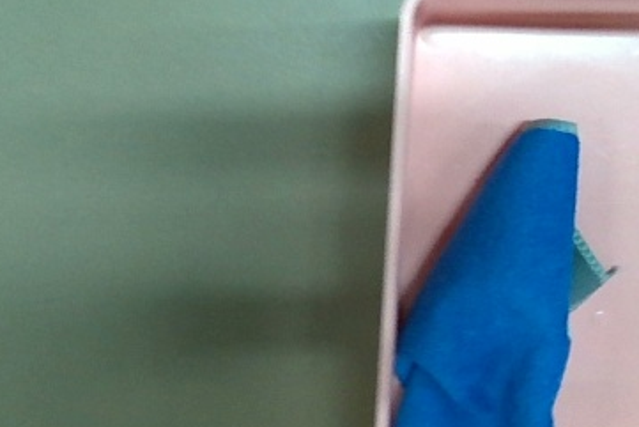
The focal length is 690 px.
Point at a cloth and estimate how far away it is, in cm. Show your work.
Position in the image: (494, 351)
Opposite edges: (419, 289), (568, 322)
Apparent size = √((568 - 419)² + (322 - 289)²) = 153 px
Real size ≈ 7.5 cm
Distance = focal length · real size / apparent size = 690 · 7.5 / 153 = 33.8 cm
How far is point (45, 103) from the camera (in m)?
0.365
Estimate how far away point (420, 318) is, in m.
0.355
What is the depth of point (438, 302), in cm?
34.7
